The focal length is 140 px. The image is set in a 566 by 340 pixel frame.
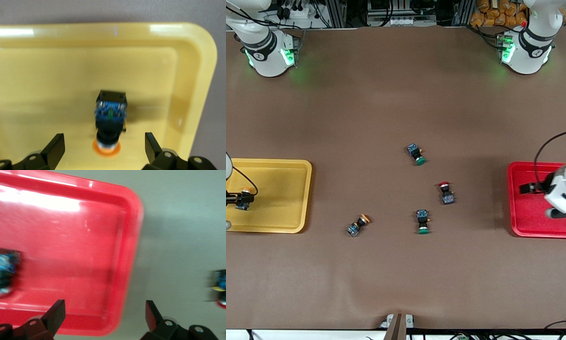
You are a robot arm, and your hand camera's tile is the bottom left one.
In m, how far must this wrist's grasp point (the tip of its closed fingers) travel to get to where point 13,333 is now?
0.091

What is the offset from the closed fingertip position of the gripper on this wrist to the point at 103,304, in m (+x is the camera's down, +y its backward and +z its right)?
(0.034, -0.111, -0.011)

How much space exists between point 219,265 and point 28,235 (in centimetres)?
36.1

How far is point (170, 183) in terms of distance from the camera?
21.9 cm

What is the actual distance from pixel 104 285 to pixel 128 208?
0.477ft

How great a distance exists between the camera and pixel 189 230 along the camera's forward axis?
247 mm

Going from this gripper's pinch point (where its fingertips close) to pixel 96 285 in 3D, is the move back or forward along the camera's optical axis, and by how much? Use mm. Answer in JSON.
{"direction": "forward", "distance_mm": 96}

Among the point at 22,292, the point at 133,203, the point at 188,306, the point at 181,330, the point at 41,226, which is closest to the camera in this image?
the point at 181,330

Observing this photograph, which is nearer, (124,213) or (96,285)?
(124,213)

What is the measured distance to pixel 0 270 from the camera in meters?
0.205

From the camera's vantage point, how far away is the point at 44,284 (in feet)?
0.824

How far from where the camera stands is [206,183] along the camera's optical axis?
224 millimetres

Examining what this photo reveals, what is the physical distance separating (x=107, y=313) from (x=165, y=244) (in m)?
0.175

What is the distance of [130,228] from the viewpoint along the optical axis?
0.676 ft

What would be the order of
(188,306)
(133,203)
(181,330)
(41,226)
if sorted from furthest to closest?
1. (188,306)
2. (41,226)
3. (133,203)
4. (181,330)

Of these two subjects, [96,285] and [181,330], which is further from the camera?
[96,285]

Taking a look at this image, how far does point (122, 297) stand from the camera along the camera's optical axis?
0.242 meters

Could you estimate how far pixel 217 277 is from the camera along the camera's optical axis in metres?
0.277

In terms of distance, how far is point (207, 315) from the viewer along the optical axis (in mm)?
313

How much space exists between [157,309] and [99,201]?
0.567 ft

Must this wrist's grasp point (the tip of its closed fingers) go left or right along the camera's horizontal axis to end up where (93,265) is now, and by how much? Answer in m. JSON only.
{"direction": "left", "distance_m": 0.027}

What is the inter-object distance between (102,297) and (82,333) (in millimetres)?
75

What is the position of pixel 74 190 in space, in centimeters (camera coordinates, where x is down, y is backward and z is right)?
(-9.2, -19.0, -5.4)

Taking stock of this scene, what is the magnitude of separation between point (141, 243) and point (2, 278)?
233 mm

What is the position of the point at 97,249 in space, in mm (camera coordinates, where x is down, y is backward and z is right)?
(-13, -239, -29)

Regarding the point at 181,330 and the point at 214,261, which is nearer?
the point at 181,330

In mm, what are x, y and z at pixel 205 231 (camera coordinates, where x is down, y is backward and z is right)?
(-45, -250, 169)
